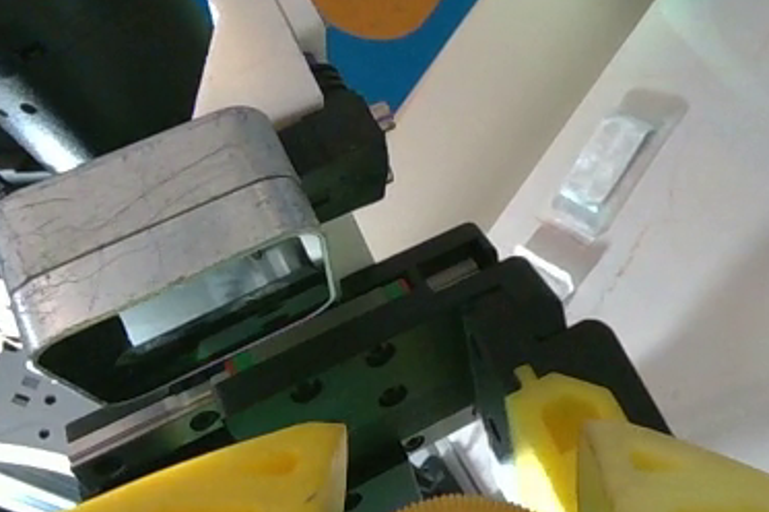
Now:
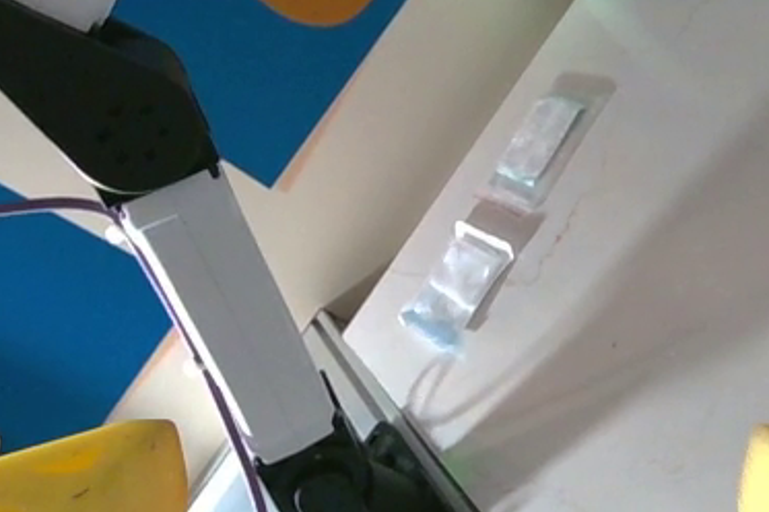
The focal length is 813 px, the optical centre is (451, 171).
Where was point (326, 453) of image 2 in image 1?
moved
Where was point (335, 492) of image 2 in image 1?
moved
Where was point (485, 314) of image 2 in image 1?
hidden
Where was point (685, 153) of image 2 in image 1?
[760, 186]
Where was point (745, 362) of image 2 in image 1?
out of view
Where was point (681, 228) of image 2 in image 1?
[753, 270]
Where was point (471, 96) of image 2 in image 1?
[537, 110]
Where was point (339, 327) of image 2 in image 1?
hidden
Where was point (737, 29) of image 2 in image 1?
out of view
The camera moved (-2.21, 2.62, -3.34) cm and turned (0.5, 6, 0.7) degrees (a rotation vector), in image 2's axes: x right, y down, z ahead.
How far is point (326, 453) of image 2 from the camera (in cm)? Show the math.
Match in image 1: it moved, so can't triangulate
Depth: about 51.1 cm
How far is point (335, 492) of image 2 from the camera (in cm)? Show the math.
Match in image 1: it moved, so can't triangulate
Depth: about 51.3 cm
